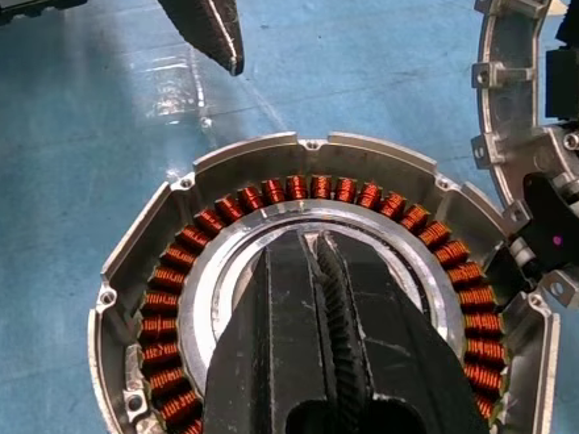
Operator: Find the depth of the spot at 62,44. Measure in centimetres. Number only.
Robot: 19.9
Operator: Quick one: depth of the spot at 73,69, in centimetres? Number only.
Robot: 19.1
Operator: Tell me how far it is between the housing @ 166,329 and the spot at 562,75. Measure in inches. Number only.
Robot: 3.8
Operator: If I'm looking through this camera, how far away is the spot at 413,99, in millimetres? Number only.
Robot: 188
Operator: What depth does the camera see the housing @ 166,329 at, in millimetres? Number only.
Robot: 110
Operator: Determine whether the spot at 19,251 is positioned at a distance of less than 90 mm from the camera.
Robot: No
